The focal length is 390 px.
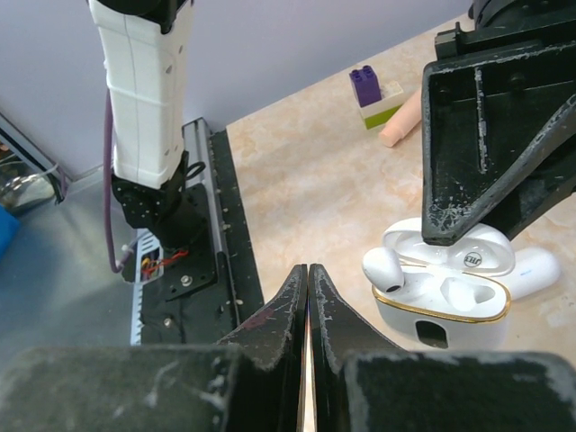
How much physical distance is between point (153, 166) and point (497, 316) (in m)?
0.361

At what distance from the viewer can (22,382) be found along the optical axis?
0.033 m

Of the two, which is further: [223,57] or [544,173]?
[223,57]

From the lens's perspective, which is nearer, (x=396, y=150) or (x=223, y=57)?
(x=396, y=150)

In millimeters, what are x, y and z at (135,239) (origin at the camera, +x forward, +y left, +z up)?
(596, 225, -35)

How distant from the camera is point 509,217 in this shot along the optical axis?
0.534ft

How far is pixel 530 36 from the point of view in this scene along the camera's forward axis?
159 mm

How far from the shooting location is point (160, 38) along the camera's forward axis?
0.972 feet

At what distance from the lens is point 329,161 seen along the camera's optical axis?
0.554m

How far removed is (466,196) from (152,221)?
1.323ft

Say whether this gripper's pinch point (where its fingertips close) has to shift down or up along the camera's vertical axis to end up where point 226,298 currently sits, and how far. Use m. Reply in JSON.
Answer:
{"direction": "down", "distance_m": 0.075}

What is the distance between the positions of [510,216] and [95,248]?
0.604 metres

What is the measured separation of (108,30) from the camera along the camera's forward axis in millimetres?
295

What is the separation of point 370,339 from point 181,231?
1.518 ft

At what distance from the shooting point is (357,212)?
47.3 cm

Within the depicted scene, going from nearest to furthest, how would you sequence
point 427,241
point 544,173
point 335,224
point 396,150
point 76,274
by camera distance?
point 427,241
point 544,173
point 335,224
point 396,150
point 76,274

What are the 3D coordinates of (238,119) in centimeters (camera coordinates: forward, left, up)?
(79.8, 9.9, 19.5)

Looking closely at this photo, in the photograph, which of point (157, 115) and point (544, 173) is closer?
point (544, 173)

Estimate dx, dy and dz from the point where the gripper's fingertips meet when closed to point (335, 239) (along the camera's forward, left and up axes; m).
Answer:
(0.310, -0.048, -0.007)

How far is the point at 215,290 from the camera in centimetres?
47.5

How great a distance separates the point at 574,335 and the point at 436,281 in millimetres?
243

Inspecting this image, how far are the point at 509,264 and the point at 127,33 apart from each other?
11.69 inches

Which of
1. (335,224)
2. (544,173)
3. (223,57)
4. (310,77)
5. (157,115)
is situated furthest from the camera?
(310,77)

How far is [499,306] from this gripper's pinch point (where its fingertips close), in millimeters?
70

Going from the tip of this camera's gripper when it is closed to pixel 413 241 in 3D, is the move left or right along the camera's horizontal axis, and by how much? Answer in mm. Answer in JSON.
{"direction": "right", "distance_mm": 44}

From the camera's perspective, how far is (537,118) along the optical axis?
0.496ft

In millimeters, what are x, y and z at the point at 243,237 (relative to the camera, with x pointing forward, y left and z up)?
(528, 58, -28)
